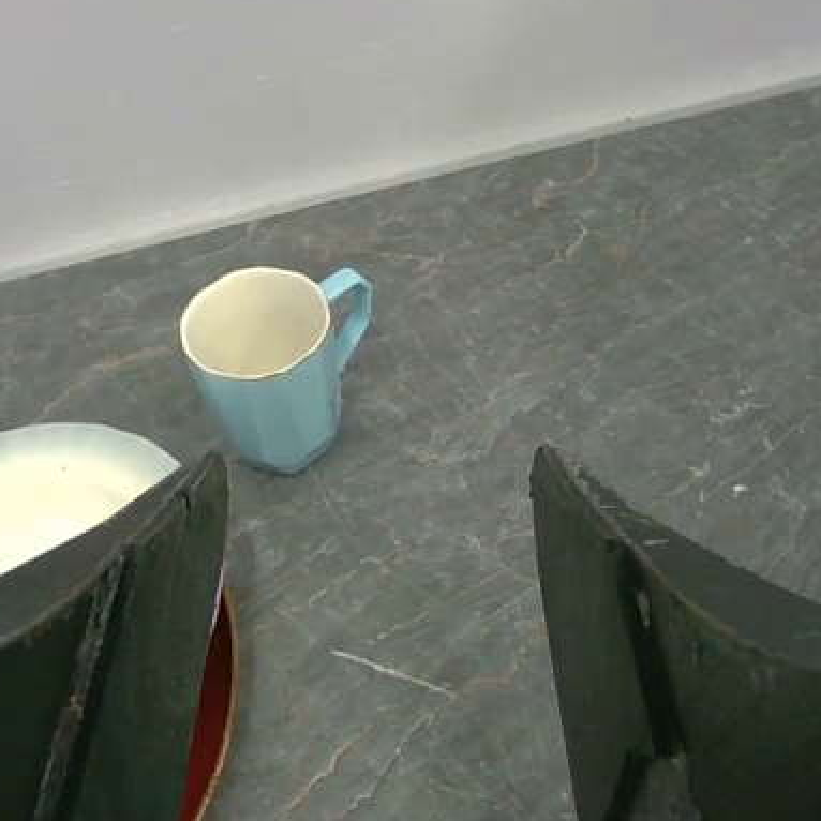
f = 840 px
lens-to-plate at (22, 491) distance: 18.3 inches
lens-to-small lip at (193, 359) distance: 17.3 inches
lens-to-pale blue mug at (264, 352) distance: 19.6 inches
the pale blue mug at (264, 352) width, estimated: 3.5 inches
